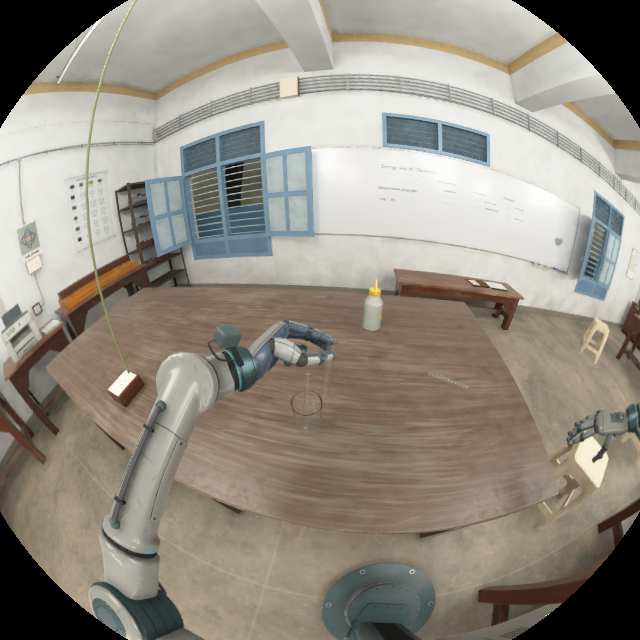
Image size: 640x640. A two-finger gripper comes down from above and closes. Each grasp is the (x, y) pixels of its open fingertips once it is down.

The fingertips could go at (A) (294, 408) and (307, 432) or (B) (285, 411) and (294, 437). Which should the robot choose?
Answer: A

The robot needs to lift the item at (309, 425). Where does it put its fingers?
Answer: [[288, 417], [324, 421]]

